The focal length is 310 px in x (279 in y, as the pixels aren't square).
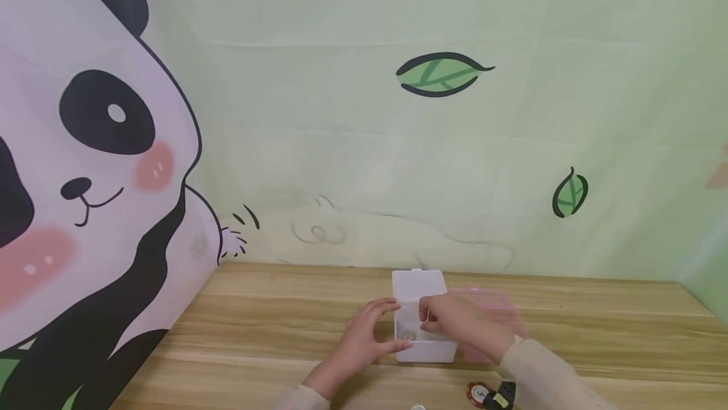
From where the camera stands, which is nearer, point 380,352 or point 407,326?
point 380,352

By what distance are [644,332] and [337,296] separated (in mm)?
562

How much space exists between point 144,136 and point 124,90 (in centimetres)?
7.0

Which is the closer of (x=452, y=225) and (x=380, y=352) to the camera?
(x=380, y=352)

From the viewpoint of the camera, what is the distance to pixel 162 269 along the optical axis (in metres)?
0.521

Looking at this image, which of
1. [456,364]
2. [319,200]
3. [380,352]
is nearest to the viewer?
[380,352]

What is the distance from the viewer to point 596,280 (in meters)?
0.663

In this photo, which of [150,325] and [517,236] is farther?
[517,236]

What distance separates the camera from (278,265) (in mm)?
719

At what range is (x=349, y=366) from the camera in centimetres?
42.9

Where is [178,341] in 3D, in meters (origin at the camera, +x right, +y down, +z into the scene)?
(-0.325, 0.266, 0.561)

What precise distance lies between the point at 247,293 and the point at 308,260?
0.466ft

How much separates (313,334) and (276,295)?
0.432 feet

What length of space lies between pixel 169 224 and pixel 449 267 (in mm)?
554

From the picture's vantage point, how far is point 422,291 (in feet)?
1.884

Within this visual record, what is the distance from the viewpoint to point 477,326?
407 millimetres

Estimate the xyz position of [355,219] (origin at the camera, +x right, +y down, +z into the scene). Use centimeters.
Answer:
(-1.6, 3.3, 63.2)

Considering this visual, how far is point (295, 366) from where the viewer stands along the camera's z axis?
1.655ft

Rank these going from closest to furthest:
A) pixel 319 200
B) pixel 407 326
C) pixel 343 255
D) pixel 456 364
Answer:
pixel 456 364, pixel 407 326, pixel 319 200, pixel 343 255

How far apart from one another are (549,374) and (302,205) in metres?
0.474

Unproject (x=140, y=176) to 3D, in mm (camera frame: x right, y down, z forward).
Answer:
(-319, -45, 456)

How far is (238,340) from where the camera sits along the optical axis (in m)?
0.552

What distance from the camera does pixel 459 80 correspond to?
460 mm
